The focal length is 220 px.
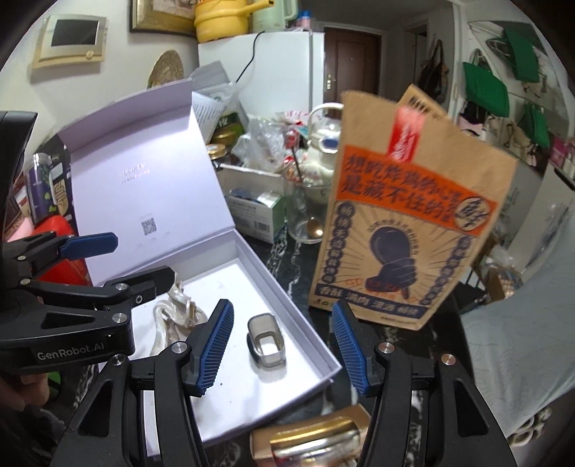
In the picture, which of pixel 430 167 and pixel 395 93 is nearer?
pixel 430 167

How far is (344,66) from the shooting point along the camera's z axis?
99.68 inches

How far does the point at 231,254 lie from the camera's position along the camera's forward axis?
0.320 m

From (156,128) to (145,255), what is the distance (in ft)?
0.636

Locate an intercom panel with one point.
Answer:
[70,39]

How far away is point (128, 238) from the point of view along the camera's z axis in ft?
0.788

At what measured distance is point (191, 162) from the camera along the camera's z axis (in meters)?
0.280

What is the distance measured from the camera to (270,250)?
0.349 meters

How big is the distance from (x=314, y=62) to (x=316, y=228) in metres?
0.733

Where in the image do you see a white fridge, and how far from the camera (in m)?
[272, 68], 0.654 m

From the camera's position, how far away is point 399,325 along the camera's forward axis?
0.237 metres

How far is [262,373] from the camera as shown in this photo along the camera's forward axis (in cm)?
20.8

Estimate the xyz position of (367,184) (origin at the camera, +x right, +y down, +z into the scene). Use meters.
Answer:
(0.063, -0.045, 0.151)

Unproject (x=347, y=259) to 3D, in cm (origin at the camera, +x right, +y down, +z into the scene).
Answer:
(6.1, 1.3, 20.5)

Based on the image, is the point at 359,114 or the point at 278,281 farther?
the point at 278,281

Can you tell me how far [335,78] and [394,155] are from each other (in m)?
3.715

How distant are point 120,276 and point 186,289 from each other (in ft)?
0.319

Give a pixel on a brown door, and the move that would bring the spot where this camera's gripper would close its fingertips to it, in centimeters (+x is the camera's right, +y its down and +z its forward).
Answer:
(350, 68), offset (105.8, -282.1, 240.7)

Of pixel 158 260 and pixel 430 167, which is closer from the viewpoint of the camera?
pixel 430 167

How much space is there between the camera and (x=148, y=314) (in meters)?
0.255

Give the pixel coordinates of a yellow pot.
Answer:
(223, 18)
